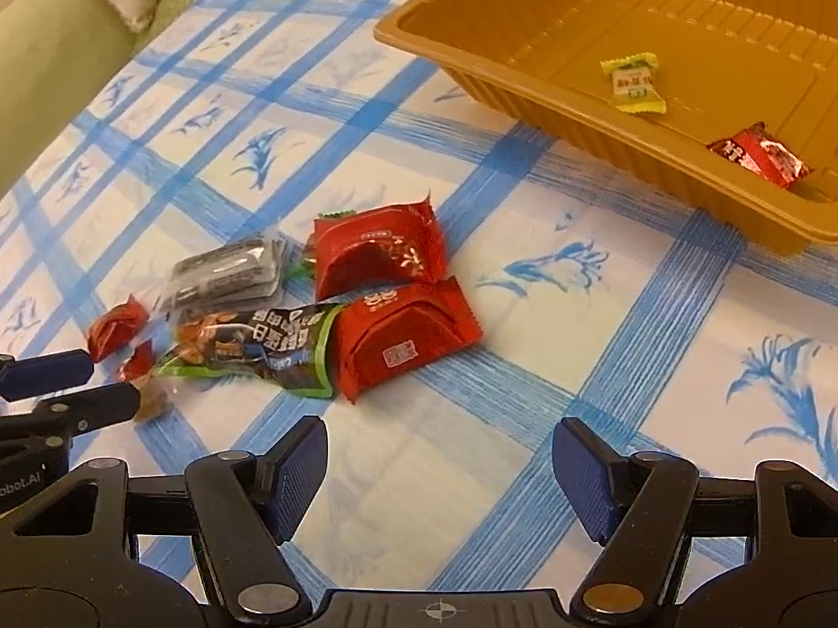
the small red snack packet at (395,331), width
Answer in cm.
roughly 3.5cm

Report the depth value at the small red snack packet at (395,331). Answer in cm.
roughly 23.9cm

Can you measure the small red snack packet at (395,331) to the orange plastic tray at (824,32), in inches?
roughly 11.7in

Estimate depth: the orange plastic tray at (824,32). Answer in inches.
roughly 10.6in

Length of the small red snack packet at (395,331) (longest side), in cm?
roughly 5.9cm

